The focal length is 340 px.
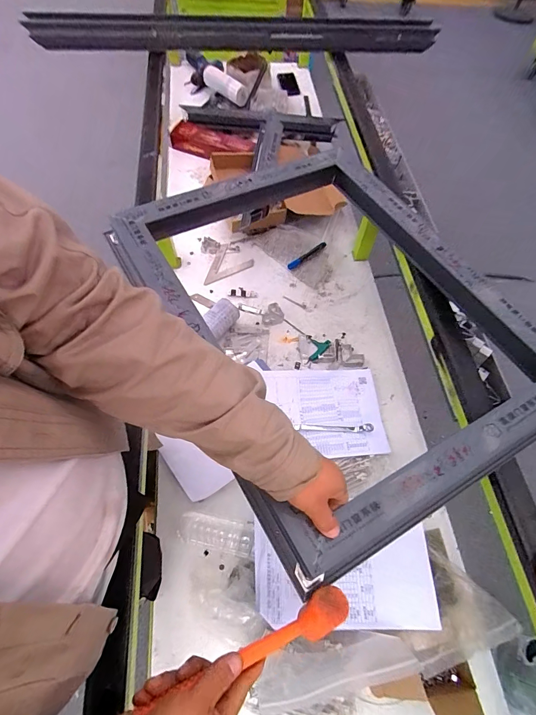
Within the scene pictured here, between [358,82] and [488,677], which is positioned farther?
[358,82]

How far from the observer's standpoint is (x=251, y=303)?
3.178ft

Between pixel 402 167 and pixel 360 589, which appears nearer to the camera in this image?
pixel 360 589

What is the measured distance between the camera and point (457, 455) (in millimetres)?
446

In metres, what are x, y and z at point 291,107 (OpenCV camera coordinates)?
(0.103, -1.002, 1.568)

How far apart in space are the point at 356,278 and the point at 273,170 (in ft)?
1.26

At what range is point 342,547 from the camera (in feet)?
1.26

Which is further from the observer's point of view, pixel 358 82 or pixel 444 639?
pixel 358 82

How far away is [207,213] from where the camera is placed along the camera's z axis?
734 millimetres

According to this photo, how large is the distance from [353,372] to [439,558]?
0.43 m

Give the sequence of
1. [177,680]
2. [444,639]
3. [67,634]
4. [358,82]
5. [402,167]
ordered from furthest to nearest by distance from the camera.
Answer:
[358,82]
[402,167]
[444,639]
[177,680]
[67,634]

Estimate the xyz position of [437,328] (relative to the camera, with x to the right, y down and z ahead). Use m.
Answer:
(0.329, -0.049, 0.668)

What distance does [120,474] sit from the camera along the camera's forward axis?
37.4cm

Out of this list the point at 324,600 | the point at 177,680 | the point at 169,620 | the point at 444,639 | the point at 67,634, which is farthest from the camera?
the point at 169,620

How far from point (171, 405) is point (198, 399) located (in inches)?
0.99

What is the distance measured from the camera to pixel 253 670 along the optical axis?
31.8cm

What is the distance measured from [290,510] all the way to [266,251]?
2.723ft

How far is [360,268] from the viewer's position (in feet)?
3.50

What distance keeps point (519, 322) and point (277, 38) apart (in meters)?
1.12

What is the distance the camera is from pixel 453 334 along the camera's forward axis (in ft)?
2.23

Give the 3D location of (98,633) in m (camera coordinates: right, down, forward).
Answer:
(-0.164, 0.270, 0.305)

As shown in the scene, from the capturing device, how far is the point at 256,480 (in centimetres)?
37.1

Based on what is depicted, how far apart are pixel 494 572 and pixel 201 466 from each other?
108.8cm
